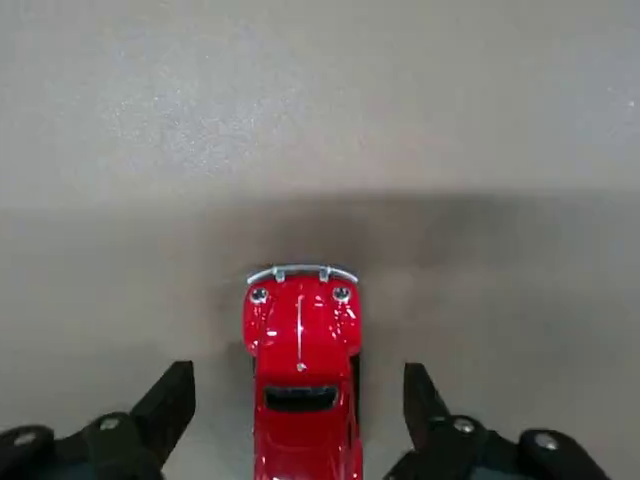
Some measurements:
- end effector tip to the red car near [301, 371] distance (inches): 1
